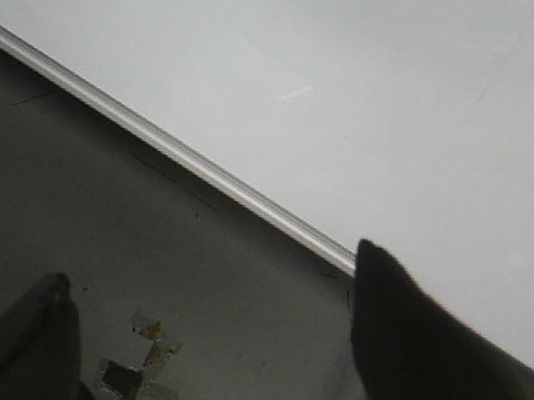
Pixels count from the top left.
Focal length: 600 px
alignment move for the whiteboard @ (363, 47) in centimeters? 8.6 centimeters to the right, 0.2 centimeters up
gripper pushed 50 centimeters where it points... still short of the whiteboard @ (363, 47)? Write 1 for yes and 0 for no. 0
